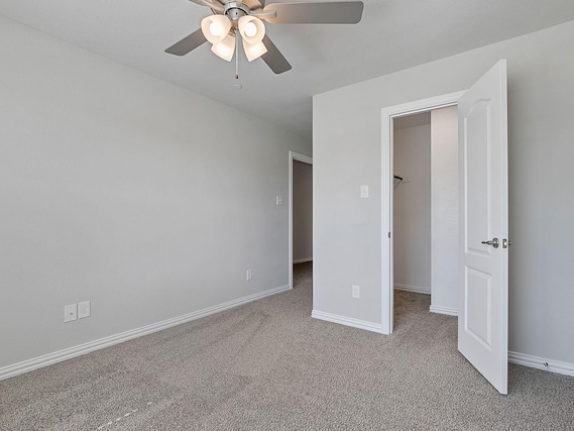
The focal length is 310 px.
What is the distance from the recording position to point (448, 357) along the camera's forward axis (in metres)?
2.25

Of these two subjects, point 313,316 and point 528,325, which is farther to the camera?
point 313,316

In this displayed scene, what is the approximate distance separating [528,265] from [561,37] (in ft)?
5.12

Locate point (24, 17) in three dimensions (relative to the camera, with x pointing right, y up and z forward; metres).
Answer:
(-1.72, 1.30, 2.05)

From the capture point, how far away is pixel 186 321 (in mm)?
3114

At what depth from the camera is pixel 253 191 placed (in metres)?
3.97

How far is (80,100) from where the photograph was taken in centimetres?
240

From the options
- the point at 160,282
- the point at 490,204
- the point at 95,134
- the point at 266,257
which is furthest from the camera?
the point at 266,257

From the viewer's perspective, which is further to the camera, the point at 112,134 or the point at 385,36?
the point at 112,134

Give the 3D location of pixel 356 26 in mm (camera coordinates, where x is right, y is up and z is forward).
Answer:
(476, 1285, 2092)

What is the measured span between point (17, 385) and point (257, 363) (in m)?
1.50

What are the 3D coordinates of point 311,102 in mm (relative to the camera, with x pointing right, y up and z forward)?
(276, 1274, 3471)

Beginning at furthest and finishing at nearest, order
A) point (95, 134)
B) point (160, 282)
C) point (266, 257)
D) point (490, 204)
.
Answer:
1. point (266, 257)
2. point (160, 282)
3. point (95, 134)
4. point (490, 204)

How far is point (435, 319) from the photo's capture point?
10.3 feet

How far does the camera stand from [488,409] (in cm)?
165

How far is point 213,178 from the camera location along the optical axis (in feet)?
11.3

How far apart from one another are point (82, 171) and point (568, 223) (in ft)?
11.4

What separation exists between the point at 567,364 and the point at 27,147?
3918 millimetres

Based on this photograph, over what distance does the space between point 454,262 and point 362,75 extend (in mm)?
2232

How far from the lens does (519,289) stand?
85.7 inches

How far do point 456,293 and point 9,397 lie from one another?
3799mm

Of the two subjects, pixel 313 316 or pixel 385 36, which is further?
pixel 313 316

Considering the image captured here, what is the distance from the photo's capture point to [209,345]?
8.28ft
